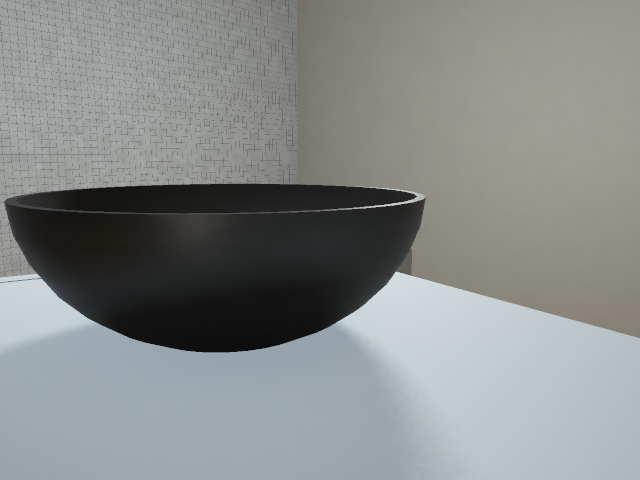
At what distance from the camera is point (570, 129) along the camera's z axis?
9.206ft

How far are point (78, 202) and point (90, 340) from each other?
6.2 centimetres

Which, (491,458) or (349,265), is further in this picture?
(349,265)

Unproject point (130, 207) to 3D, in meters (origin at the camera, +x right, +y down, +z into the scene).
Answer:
(-0.083, -0.014, 0.242)

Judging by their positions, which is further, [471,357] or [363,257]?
[471,357]

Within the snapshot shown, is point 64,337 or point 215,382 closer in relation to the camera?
point 215,382

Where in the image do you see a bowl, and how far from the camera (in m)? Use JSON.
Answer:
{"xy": [216, 257], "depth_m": 0.133}

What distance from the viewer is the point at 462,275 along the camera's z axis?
326.8 cm

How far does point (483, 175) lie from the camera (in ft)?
10.224

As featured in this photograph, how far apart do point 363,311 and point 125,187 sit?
116mm

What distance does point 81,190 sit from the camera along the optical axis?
22.2cm

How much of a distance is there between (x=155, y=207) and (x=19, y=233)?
0.098 meters

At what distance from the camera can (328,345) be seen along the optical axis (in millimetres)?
183

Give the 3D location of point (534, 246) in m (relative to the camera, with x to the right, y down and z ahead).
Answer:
(1.163, 0.035, 2.987)

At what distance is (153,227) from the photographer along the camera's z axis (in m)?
0.131

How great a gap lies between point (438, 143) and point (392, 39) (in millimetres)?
711

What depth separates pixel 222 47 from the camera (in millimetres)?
3311

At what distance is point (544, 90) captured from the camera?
2861 mm
